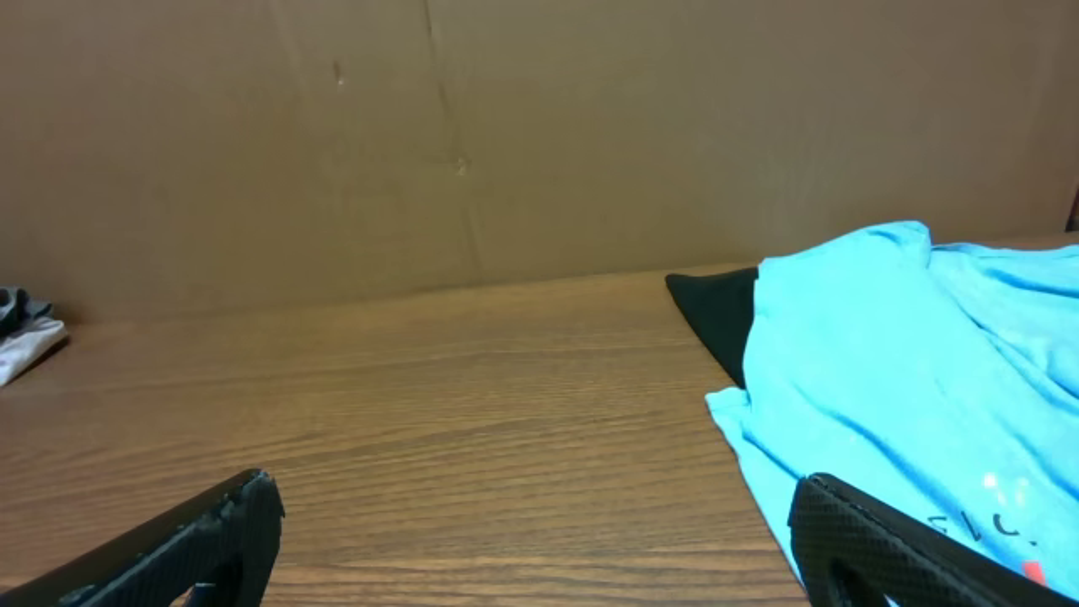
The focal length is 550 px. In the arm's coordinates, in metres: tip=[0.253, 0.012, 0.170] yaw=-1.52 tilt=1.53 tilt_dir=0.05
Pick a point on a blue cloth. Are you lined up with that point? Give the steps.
Blue cloth: at (907, 395)
Spot straight below the gripper: below the picture
Offset right in the picture ≈ 0.227 m
Offset up in the picture ≈ 0.225 m
Picture right, in the arm's axes = (cos(yaw), sin(yaw)) = (cos(-1.52), sin(-1.52)) = (0.051, -0.999)
Picture up, in the arm's axes = (-sin(yaw), cos(yaw)) = (0.999, 0.051)
Move = offset right · picture right + offset up · picture up = 0.227 · (0.051, -0.999) + 0.225 · (0.999, 0.051) = (0.236, -0.215) m
New position = tip + move = (0.253, 0.012) + (0.236, -0.215) = (0.489, -0.203) m
Length of the move = √(0.236² + (-0.215)²) = 0.319 m
Lined up (within 0.02 m)? 0.319 ≥ 0.02, so no
